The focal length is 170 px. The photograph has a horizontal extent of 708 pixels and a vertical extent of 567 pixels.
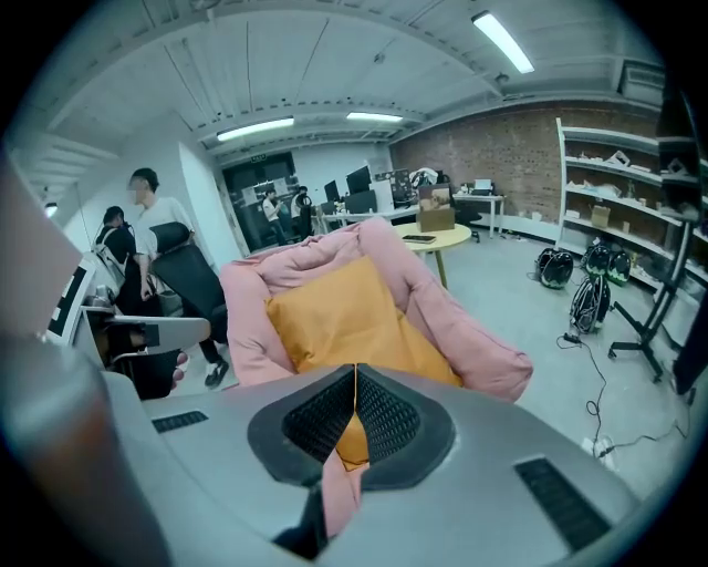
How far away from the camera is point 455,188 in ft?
10.71

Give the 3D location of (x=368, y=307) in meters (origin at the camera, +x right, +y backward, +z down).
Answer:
(0.036, -0.434, 0.062)

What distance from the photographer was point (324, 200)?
14.455 feet

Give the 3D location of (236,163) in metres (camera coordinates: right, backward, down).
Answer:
(-2.859, -3.004, -2.892)

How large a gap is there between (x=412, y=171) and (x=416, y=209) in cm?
347.8

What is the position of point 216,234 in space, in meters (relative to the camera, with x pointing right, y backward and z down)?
(-2.069, -2.023, -0.736)

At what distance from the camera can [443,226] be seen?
80.3 cm

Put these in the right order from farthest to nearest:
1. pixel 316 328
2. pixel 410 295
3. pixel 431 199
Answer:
1. pixel 431 199
2. pixel 410 295
3. pixel 316 328

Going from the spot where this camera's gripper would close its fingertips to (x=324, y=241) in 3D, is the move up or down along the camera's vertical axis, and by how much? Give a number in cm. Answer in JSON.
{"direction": "up", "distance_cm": 19.9}

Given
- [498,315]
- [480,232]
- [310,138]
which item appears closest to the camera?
[498,315]

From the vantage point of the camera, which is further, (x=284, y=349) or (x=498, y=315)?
(x=498, y=315)

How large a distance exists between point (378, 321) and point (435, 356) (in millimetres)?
181

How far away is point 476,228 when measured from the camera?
3.07 m

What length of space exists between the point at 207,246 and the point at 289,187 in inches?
120.08

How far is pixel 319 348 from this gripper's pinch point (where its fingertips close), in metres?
0.29

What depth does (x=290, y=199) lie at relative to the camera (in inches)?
158.83

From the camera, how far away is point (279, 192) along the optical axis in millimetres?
3840

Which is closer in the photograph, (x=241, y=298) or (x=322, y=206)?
(x=241, y=298)

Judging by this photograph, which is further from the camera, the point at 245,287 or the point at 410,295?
the point at 410,295

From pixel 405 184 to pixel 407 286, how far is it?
145.7 centimetres

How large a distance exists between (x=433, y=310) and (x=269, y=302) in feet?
1.57

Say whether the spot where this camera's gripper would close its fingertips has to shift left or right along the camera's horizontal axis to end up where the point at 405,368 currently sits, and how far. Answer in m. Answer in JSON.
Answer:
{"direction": "right", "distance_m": 0.121}

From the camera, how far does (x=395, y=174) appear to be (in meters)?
1.48

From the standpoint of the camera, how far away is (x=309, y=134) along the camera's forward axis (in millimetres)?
3201

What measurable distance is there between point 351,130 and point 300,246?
4433 mm

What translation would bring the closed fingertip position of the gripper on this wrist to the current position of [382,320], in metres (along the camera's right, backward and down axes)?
(0.075, -0.305, 0.040)

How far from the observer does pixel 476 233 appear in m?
2.63
